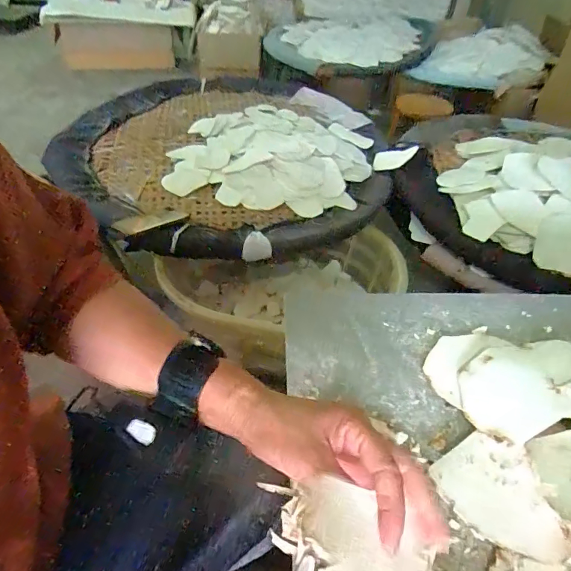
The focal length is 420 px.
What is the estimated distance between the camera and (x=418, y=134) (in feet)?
4.226

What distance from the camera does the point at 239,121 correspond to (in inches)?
50.45

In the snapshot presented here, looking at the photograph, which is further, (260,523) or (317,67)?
(317,67)

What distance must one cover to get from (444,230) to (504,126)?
702 mm

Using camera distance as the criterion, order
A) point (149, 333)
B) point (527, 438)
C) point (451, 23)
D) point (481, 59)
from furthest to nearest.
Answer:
point (451, 23) → point (481, 59) → point (527, 438) → point (149, 333)

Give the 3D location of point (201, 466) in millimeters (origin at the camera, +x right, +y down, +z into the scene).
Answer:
(-86, 186, 434)

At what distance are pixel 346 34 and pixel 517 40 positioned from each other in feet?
3.061

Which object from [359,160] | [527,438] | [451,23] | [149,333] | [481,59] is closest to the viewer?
[149,333]

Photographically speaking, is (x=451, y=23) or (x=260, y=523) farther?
(x=451, y=23)

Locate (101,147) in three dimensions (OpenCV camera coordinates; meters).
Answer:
(-0.506, -0.380, 1.164)

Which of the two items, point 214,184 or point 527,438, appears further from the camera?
point 214,184

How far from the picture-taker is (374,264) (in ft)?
3.806

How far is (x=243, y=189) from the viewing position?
1.079 m

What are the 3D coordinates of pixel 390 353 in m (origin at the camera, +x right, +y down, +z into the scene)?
(0.120, 0.077, 0.481)

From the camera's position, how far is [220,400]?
0.304 meters

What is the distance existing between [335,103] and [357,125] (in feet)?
0.462

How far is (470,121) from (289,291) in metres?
0.947

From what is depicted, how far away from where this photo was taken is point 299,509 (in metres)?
0.354

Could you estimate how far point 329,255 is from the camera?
1.210m

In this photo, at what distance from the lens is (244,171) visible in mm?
1094

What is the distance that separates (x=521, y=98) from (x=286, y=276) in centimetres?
169.5

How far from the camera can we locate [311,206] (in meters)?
1.081

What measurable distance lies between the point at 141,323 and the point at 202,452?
184 mm
